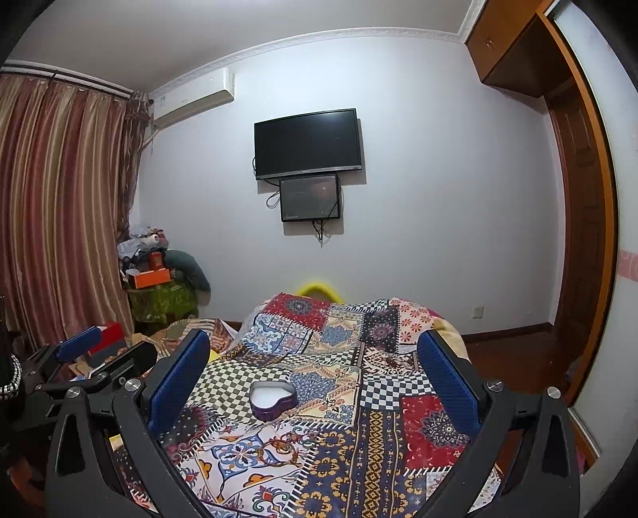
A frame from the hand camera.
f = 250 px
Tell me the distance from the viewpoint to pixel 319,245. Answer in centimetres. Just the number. 168
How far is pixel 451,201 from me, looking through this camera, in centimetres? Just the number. 143
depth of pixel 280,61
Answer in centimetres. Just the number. 147
